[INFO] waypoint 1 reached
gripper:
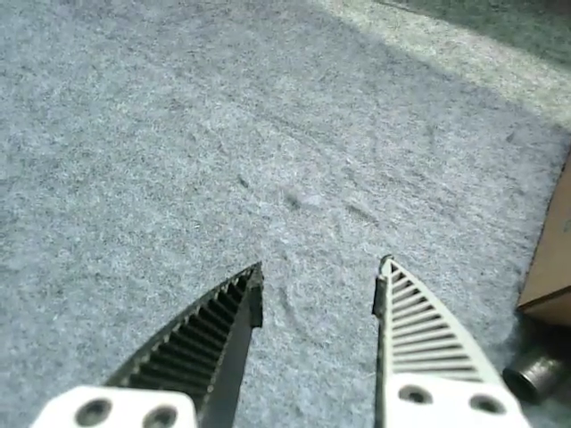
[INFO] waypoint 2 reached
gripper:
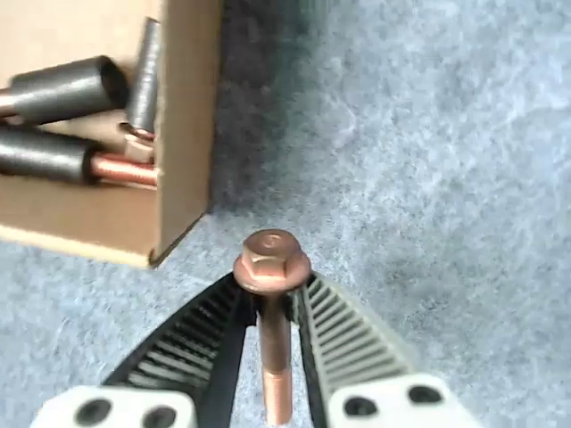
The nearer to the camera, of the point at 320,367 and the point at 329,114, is the point at 320,367.
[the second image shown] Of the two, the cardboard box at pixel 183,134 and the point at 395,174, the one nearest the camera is the cardboard box at pixel 183,134.
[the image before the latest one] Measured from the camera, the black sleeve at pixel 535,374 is 0.16 meters away.
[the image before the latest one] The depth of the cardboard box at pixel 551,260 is 0.19 meters.
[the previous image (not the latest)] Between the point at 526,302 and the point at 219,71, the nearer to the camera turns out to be the point at 526,302.
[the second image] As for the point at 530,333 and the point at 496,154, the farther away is the point at 530,333.
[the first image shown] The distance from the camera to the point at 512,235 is 0.21 meters.
